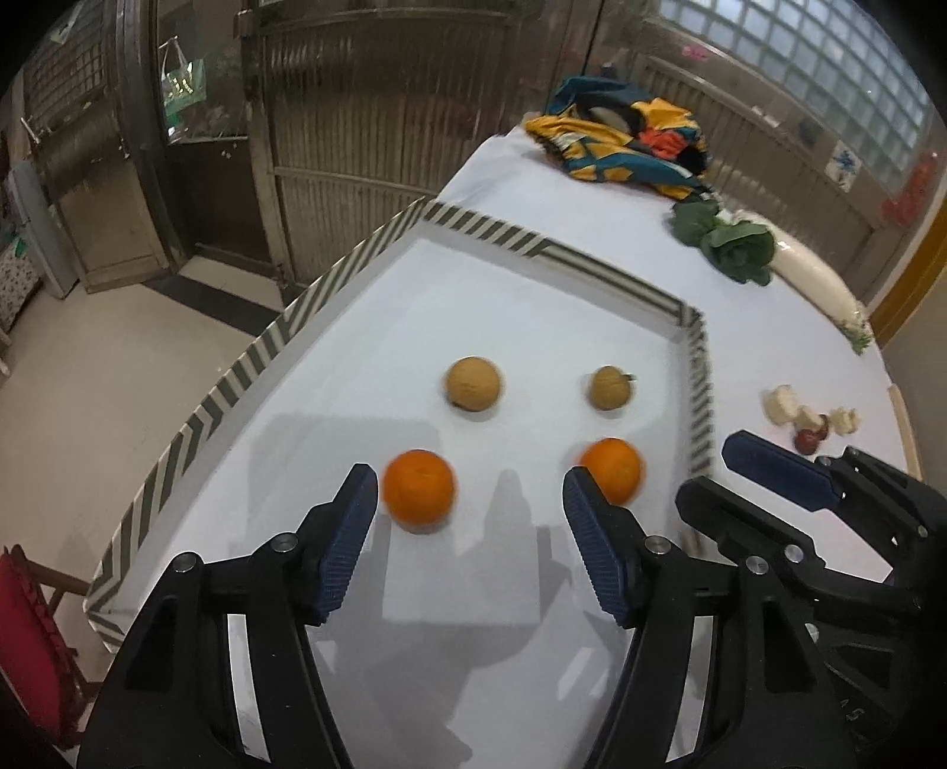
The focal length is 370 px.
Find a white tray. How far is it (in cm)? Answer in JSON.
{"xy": [331, 278], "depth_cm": 18.9}
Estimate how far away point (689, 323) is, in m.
0.23
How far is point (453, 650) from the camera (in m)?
0.12
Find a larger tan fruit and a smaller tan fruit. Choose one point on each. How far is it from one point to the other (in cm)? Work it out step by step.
Larger tan fruit: at (473, 383), depth ≈ 17.3 cm
Smaller tan fruit: at (609, 387), depth ≈ 18.6 cm
Difference in the image plane ≈ 7.4 cm
Depth difference = 18.6 - 17.3 = 1.3 cm
Total distance = sqrt(difference in the image plane^2 + depth difference^2) = sqrt(7.4^2 + 1.3^2) = 7.5 cm
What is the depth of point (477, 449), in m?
0.18
